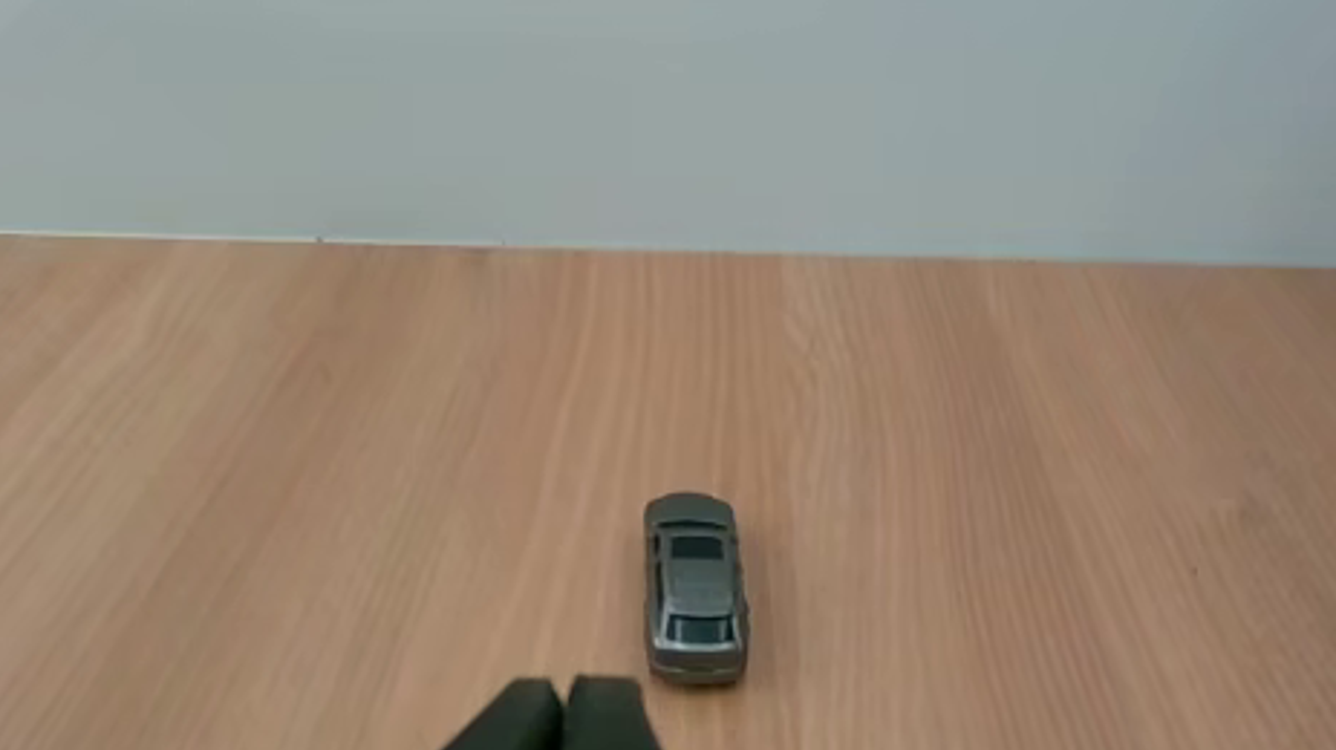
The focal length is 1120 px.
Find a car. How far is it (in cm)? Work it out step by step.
Pixel: (693, 543)
Edge pixels: (649, 589), (744, 587)
Apparent size = sqrt((744 - 649)**2 + (589 - 587)**2) = 95 px
True size ~ 2.4 cm
Distance = focal length * true size / apparent size = 1120 * 2.4 / 95 = 28.3 cm
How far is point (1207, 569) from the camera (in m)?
0.326
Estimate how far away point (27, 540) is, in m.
0.330
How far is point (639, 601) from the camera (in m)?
0.313
